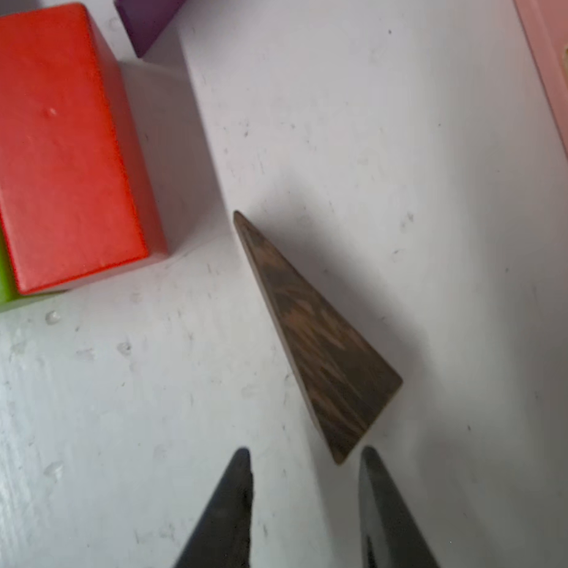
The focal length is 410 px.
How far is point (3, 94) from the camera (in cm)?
9.3
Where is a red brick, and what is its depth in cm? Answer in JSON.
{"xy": [51, 138], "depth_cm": 9.4}
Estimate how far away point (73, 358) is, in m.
0.119
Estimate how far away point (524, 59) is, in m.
0.152
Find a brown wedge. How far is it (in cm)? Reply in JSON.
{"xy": [319, 341], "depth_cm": 10.3}
